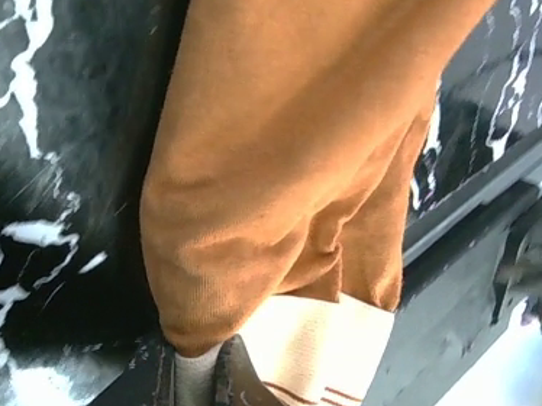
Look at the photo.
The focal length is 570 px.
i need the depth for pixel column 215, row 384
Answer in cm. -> That's 12.5 centimetres.
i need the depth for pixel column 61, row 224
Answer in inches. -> Roughly 4.4 inches.
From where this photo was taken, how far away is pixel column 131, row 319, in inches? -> 5.4 inches from the camera.
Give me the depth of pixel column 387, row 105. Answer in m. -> Approximately 0.127 metres.
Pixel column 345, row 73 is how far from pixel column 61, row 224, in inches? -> 2.7 inches or so.
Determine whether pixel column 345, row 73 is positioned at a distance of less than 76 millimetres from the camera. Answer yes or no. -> No
